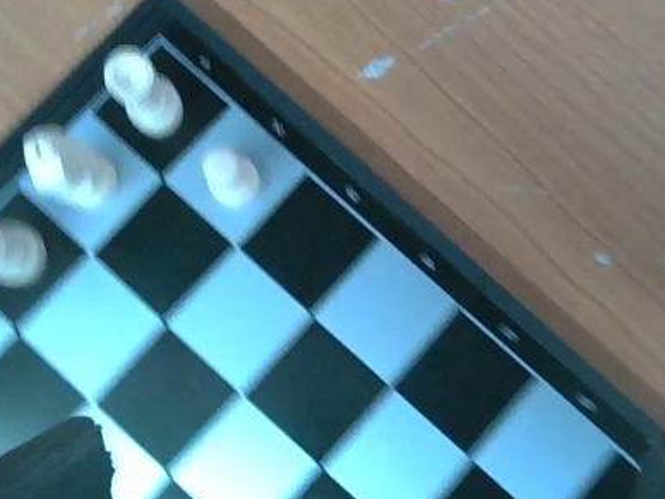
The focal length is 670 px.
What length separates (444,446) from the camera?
0.666 feet

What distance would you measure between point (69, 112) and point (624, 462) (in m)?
0.203

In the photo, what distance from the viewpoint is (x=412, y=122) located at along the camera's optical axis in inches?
8.97

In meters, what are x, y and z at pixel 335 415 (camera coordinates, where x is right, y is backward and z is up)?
(0.001, -0.204, -0.050)

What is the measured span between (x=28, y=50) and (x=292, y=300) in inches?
5.00

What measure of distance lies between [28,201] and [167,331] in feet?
0.194

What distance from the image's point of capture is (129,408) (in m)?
0.205

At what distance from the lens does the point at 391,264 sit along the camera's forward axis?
0.208 metres

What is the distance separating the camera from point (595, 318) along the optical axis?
0.221 metres

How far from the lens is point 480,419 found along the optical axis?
0.668 feet

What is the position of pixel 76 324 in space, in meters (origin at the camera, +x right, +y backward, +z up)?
(-0.077, -0.208, -0.023)

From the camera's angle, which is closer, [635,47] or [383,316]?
[383,316]

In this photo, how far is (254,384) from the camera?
0.205 meters

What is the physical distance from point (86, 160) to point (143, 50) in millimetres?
47

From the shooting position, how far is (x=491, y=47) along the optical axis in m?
0.230

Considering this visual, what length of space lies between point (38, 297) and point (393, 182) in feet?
0.384

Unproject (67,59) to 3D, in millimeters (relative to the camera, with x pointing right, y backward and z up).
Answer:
(-90, -232, 65)

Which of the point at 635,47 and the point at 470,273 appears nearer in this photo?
the point at 470,273

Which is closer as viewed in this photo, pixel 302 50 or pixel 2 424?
pixel 2 424

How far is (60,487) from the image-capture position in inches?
3.23

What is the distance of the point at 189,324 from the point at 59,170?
60 millimetres
